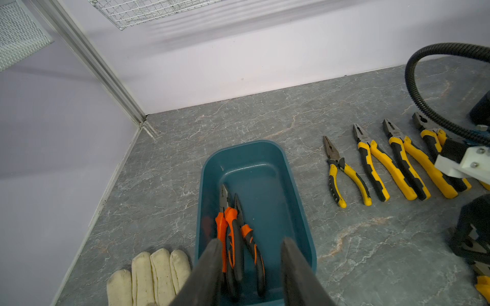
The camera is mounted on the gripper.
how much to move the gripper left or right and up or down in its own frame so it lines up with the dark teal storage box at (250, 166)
right by 9mm, down by 120mm
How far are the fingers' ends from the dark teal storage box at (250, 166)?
about 299mm
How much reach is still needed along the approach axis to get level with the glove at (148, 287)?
about 93mm
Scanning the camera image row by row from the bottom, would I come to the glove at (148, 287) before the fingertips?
yes
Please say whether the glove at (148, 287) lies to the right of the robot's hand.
no
